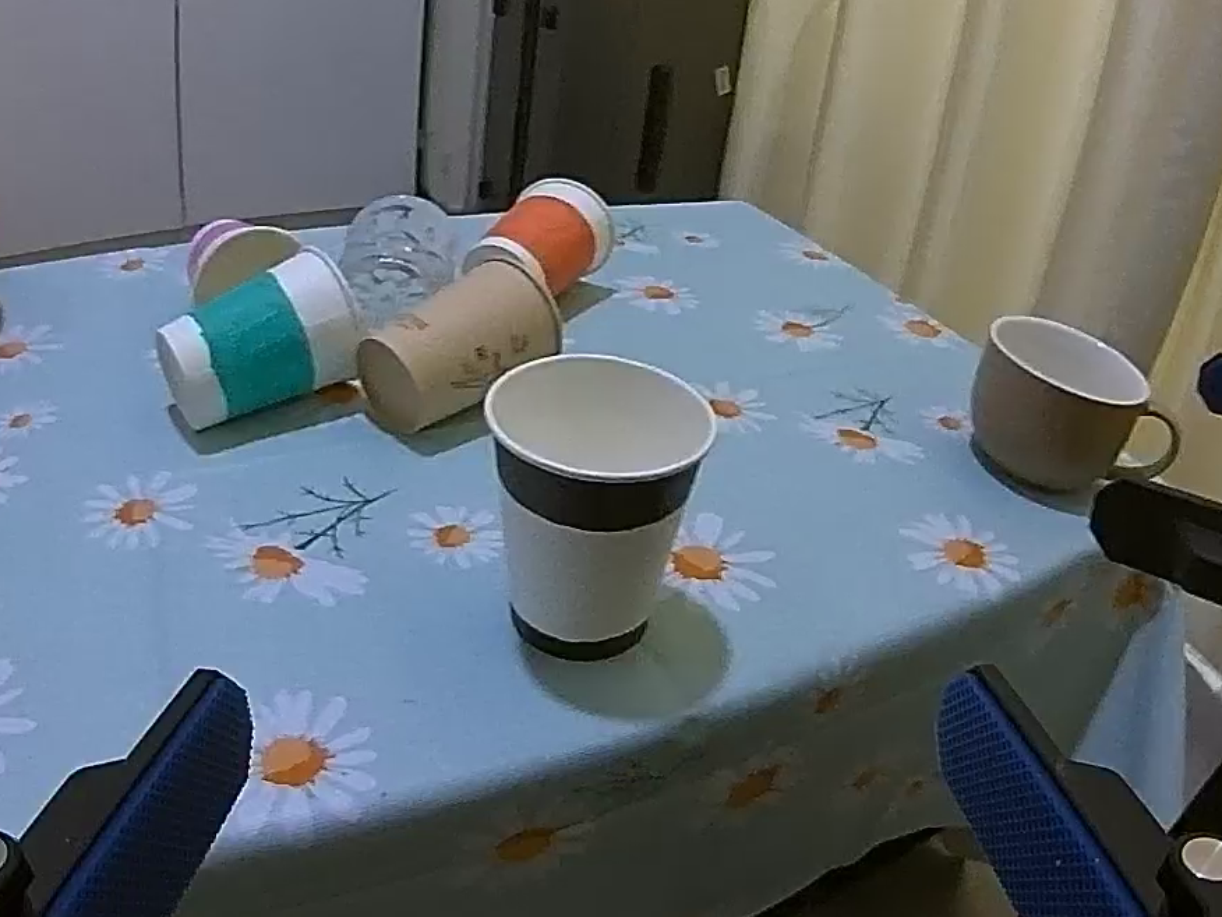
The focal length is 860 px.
<question>To widen the gap between the beige mug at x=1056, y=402 and the black-and-white cup at x=599, y=440 by nudging only the black-and-white cup at x=599, y=440, which side of the black-and-white cup at x=599, y=440 do you touch, left or right, in the camera's view? Return JSON.</question>
<answer>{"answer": "right"}</answer>
<question>A vertical partition drawn in the image halfway between the brown paper cup at x=491, y=320 and the beige mug splits the picture in two. Which part holds the brown paper cup at x=491, y=320: left or right? Return JSON.</question>
<answer>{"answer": "left"}</answer>
<question>If one arm comes in from the left edge of the photo and another from the right, which arm is farther from the teal-banded cup at x=274, y=339, right or left? Return JSON.</question>
<answer>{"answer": "right"}</answer>
<question>If the brown paper cup at x=491, y=320 is towed to the left on screen, is it being pulled toward the teal-banded cup at x=274, y=339? Return JSON.</question>
<answer>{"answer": "yes"}</answer>
